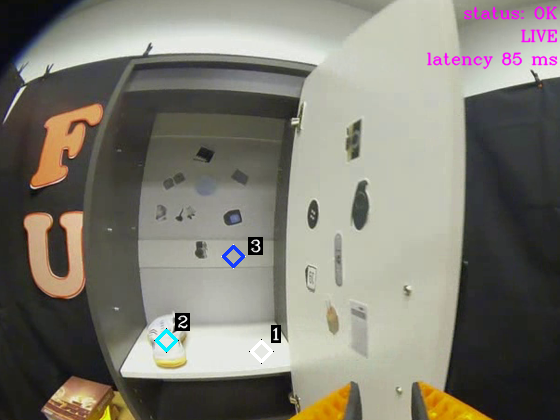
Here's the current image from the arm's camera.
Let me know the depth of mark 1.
Approximately 268mm.
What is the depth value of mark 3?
Around 358mm.
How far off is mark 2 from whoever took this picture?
It's 245mm away.
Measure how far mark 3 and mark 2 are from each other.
That's roughly 144mm.
